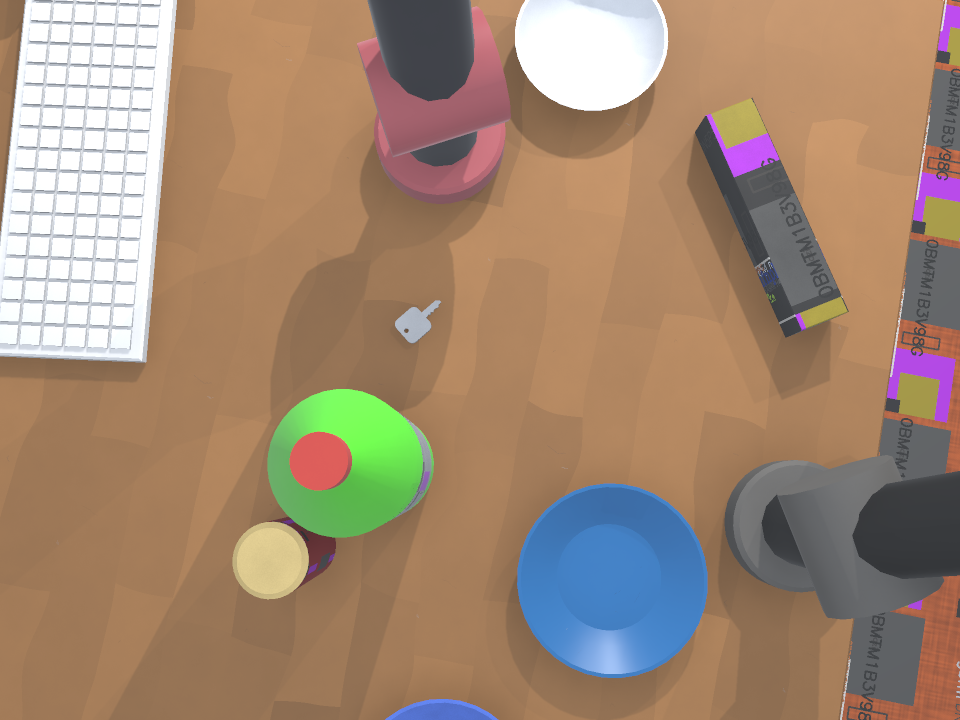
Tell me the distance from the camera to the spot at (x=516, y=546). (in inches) 30.7 inches
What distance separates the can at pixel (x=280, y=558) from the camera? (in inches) 25.4 inches
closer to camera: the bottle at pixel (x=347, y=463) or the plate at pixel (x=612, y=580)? the bottle
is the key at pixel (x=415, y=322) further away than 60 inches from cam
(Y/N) N
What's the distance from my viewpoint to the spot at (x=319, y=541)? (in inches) 27.7 inches
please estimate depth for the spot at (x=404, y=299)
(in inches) 31.7 inches
